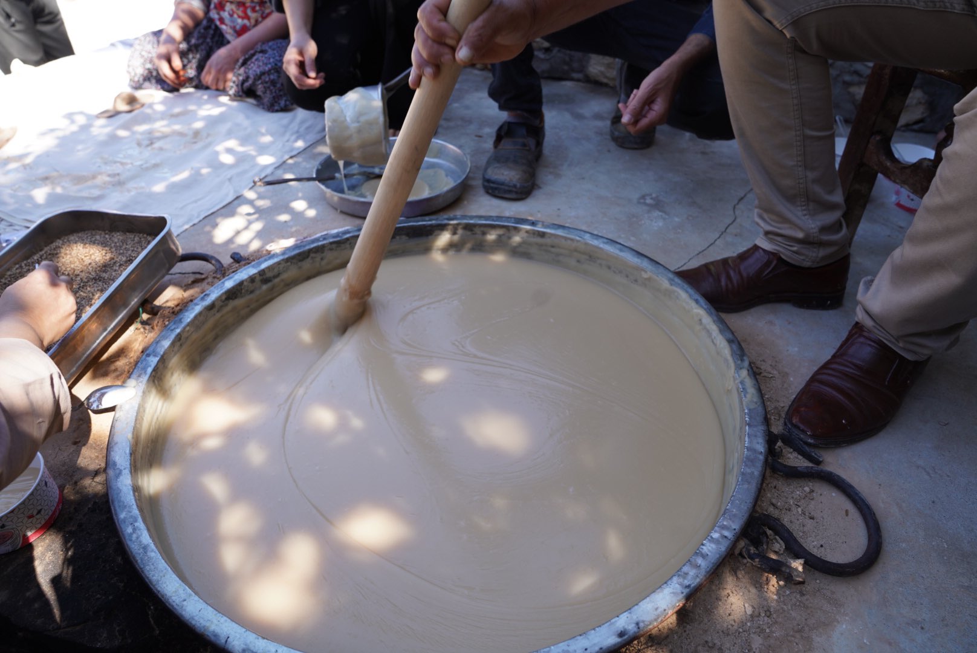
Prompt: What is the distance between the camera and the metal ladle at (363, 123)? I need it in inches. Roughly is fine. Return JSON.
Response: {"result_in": 54}

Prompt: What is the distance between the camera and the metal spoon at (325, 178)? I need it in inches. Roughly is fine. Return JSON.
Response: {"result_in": 62}

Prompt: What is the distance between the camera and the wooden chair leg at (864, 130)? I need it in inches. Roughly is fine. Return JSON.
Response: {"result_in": 49}

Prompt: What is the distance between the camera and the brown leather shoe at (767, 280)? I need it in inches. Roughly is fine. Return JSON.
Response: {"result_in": 49}

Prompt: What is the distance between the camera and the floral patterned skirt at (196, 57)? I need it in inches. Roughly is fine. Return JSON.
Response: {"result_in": 85}

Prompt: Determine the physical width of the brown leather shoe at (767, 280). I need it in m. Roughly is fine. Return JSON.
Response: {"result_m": 0.09}

